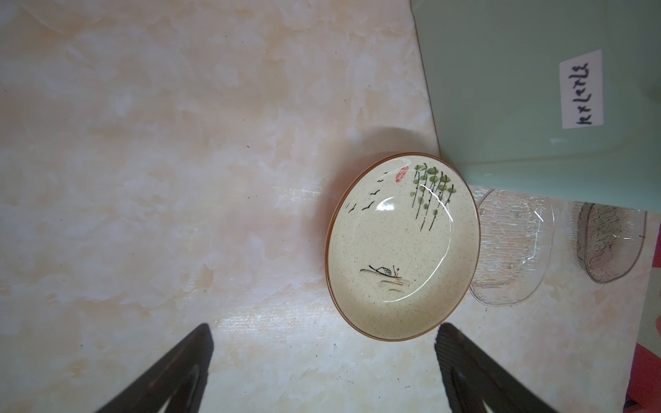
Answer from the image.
(1) Approach-axis distance from fingertips to the white handwritten label, please. Use a full sentence.
Solution: The white handwritten label lies ahead of the gripper tips, along the gripper axis, by 8.5 centimeters.
(2) Tell me the horizontal and vertical moves to align the end effector with the white handwritten label. Use a full sentence.
Solution: Before approaching the white handwritten label, the arm must first move 14.9 centimeters right and 8.7 centimeters up.
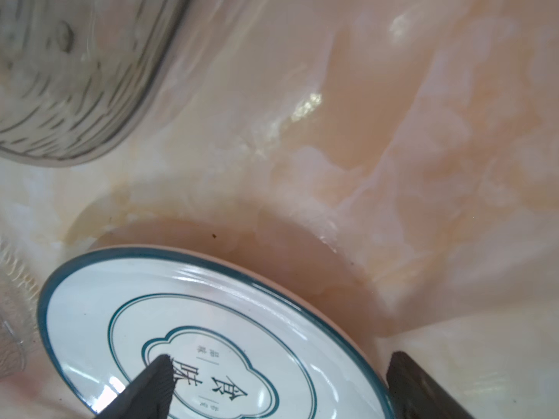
(3) Approach-axis distance from fingertips to the white plate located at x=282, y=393, please. Use a full sentence.
Solution: The white plate lies ahead of the gripper tips, along the gripper axis, by 1.6 centimeters.
(4) Tell me the horizontal and vertical moves to align the end effector with the white plate. Use a full sentence.
Solution: Before approaching the white plate, the arm must first move 0.3 centimeters right and 4.1 centimeters down.
